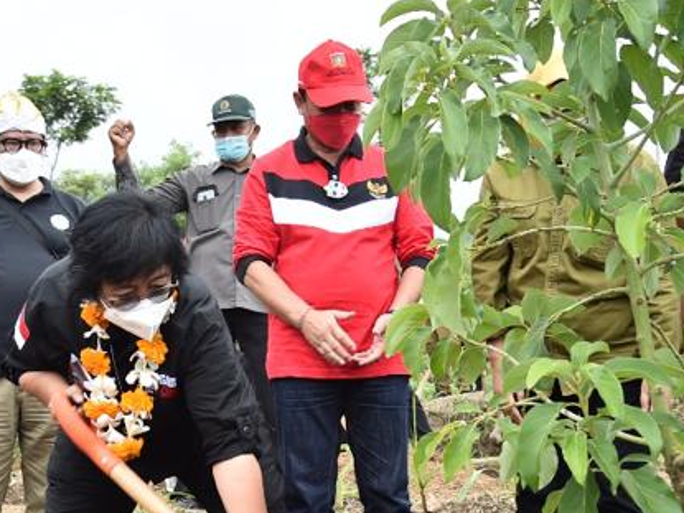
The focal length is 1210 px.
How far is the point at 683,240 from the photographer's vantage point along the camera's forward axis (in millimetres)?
2290

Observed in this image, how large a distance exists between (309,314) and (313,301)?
158mm

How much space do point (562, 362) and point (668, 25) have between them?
65 centimetres

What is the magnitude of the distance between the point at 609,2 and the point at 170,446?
1496 mm

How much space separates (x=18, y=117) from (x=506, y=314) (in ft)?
8.73

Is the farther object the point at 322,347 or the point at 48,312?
the point at 322,347

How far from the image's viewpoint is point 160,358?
2738 millimetres

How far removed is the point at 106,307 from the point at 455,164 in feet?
3.56

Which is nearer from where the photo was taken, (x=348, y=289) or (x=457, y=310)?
(x=457, y=310)

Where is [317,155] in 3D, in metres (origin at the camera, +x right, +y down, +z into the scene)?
(-0.08, -0.29, 3.58)

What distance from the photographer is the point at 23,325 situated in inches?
113

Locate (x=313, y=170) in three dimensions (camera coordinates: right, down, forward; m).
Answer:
(-0.08, -0.25, 3.56)

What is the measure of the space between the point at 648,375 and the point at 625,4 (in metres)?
0.58

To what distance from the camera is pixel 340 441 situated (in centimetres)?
356

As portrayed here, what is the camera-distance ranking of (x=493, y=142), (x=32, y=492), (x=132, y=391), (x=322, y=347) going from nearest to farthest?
1. (x=493, y=142)
2. (x=132, y=391)
3. (x=322, y=347)
4. (x=32, y=492)

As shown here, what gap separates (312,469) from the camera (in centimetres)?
343

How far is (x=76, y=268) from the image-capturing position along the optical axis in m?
2.63

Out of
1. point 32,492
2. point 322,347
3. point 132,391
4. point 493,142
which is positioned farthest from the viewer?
point 32,492

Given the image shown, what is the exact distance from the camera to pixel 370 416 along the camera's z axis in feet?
11.4

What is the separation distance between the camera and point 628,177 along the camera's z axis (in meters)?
2.63

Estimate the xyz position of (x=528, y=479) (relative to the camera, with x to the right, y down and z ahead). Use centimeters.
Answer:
(28, 34, 184)

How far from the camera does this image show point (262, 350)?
453cm

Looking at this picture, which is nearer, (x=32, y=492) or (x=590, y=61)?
(x=590, y=61)
